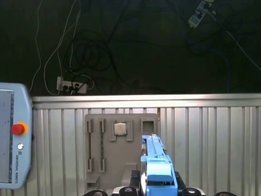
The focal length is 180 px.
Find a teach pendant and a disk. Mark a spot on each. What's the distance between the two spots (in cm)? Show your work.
Teach pendant: at (7, 136), depth ≈ 49.1 cm
Disk: at (159, 181), depth ≈ 12.0 cm
Gap across the image ≈ 37.7 cm
Depth gap = 49.1 - 12.0 = 37.1 cm
Straight-line distance = √(gap across the image² + depth gap²) = √(37.7² + 37.1²) = 52.9 cm
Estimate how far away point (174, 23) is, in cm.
130.6
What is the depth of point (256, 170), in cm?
51.0
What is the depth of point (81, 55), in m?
1.337
